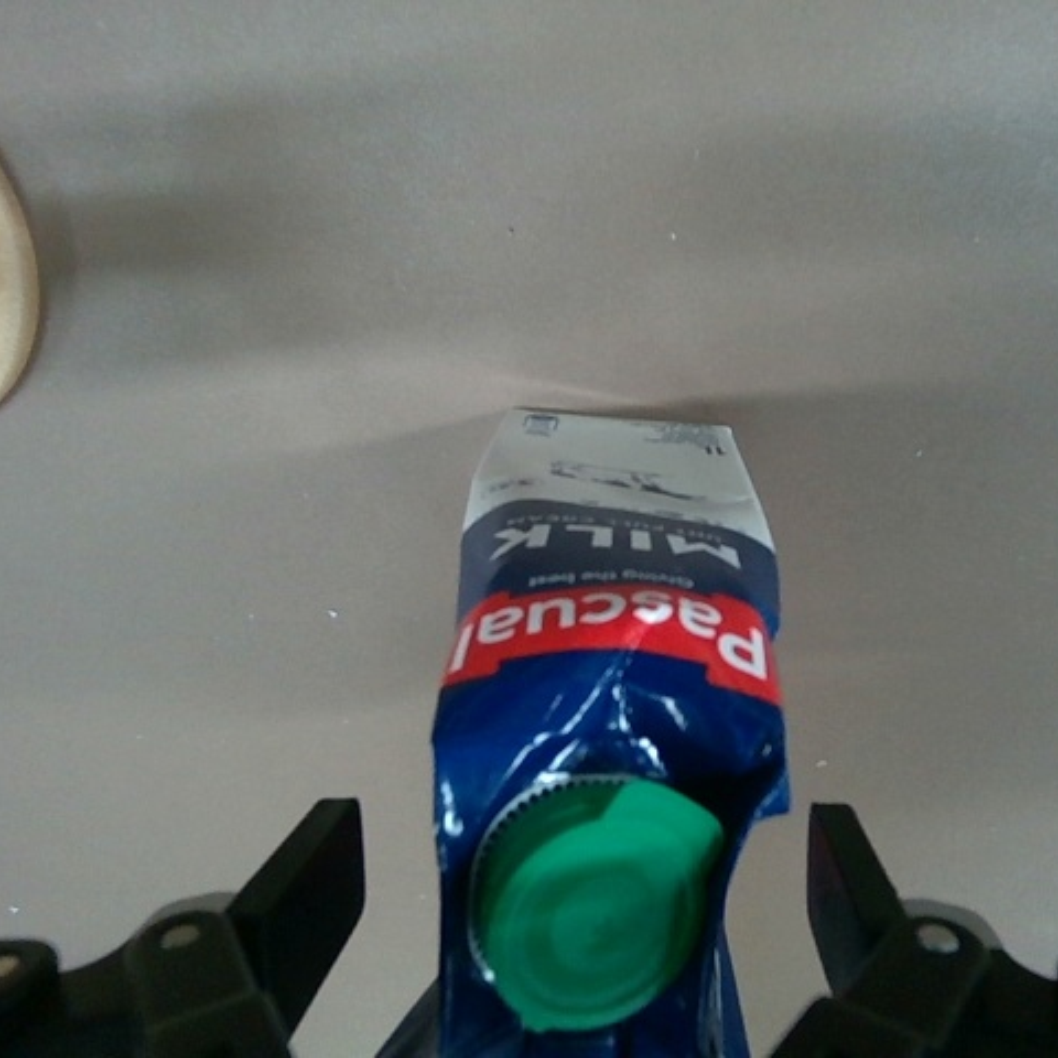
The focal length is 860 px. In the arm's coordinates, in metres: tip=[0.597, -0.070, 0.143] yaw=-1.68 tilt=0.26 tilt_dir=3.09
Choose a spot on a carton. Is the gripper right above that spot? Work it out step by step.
Carton: at (611, 598)
Going straight down, the gripper lands at: (601, 571)
Offset right in the picture ≈ 0.007 m
Offset up in the picture ≈ 0.060 m, ignoring height (the point only appears below the landing spot because of the viewpoint)
Picture right, in the arm's axes = (cos(yaw), sin(yaw)) = (cos(-1.68), sin(-1.68)) = (-0.109, -0.994)
Picture up, in the arm's axes = (-sin(yaw), cos(yaw)) = (0.994, -0.109)
Move = offset right × picture right + offset up × picture up = 0.007 × (-0.109, -0.994) + 0.060 × (0.994, -0.109) = (0.059, -0.013) m
Target = tip + move = (0.597, -0.070) + (0.059, -0.013) = (0.656, -0.083) m
Distance to move = √(0.059² + (-0.013)²) = 0.060 m
Lined up (within 0.02 m)? 0.060 ≥ 0.02, so no
